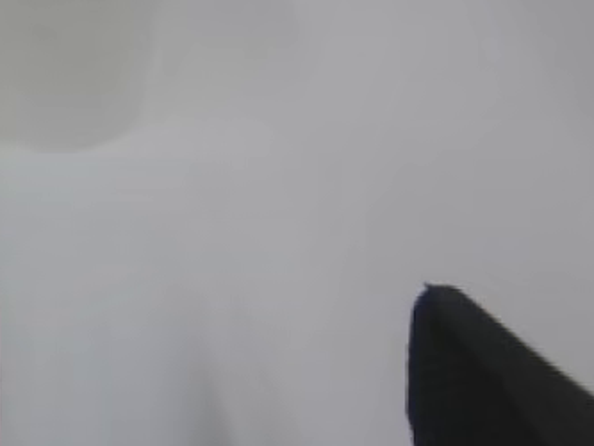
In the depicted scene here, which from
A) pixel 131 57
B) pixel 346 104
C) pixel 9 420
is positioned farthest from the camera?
pixel 346 104

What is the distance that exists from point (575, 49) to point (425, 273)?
4.79 inches

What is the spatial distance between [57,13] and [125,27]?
0.021m

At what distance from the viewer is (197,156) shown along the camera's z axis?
0.835 feet

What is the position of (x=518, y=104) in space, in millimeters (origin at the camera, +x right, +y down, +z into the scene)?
(71, -39, 293)

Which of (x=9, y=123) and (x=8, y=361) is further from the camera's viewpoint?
(x=9, y=123)

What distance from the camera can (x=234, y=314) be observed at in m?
0.224

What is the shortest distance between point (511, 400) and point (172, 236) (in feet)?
0.492

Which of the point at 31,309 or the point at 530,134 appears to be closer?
the point at 31,309

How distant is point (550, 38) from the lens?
318 millimetres

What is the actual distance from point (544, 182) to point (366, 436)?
0.341 ft

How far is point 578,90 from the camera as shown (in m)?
0.303

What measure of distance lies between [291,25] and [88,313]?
0.133 m

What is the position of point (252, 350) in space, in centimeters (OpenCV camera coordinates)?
(-1.1, 3.1, 21.9)

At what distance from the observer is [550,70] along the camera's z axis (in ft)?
1.006

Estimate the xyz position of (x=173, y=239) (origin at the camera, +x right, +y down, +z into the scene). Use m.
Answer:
(-0.033, 0.005, 0.235)

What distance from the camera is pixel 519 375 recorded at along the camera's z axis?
10.0 centimetres

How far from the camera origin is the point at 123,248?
23.0cm

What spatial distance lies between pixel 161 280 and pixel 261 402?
40 mm

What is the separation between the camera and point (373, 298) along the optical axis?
0.772 ft

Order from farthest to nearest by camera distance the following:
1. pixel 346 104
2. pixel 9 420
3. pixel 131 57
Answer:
pixel 346 104
pixel 131 57
pixel 9 420

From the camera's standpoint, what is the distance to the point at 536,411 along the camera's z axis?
9.4cm
